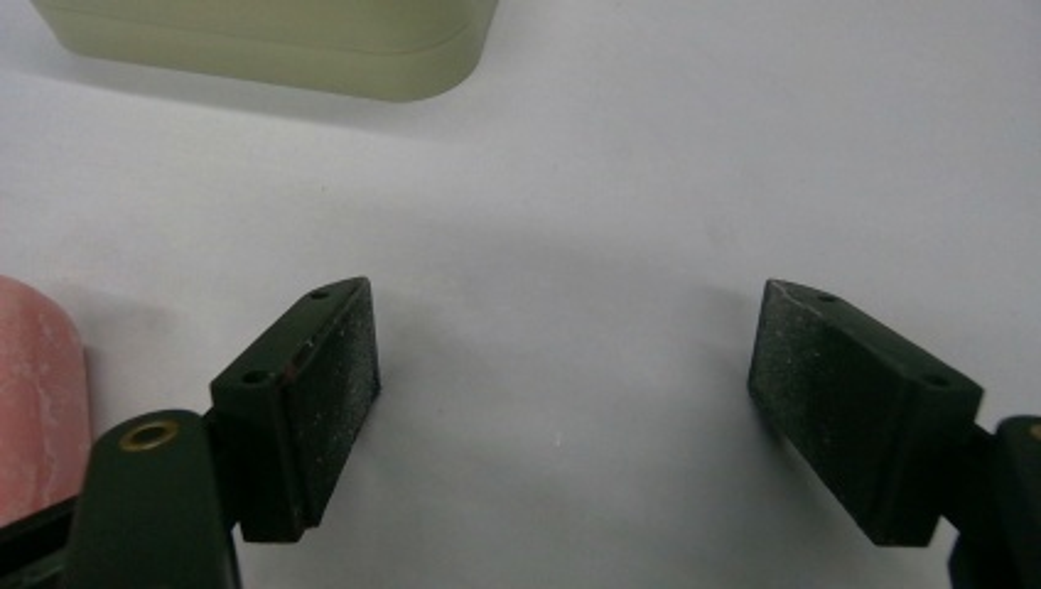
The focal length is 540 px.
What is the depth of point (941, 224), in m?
0.12
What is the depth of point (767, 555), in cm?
8.9
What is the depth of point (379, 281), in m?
0.11
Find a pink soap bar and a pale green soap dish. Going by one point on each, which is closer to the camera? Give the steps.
Pink soap bar: pixel (45, 418), depth ≈ 8.2 cm
Pale green soap dish: pixel (389, 50), depth ≈ 12.6 cm
Comparison: 8.2 < 12.6
Closer to the camera: pink soap bar
